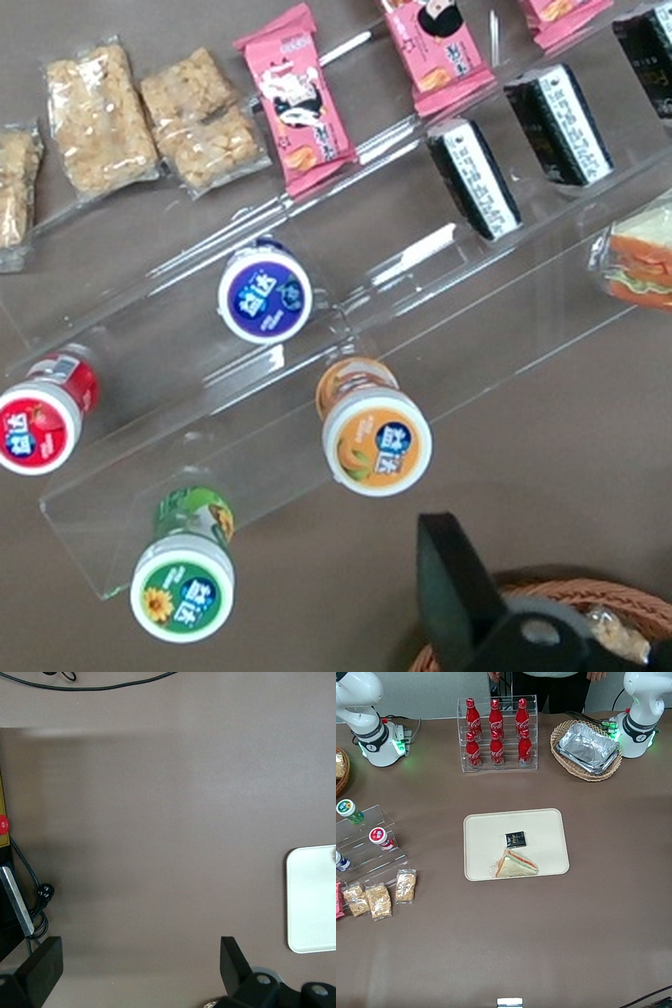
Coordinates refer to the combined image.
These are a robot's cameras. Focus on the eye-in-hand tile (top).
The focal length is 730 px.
> Give the fingertip-relative position of the green gum at <186, 583>, gripper frame. Measure in cm. No need to be exact. Spell it out.
Three centimetres left, fourteen centimetres down, twenty-two centimetres forward
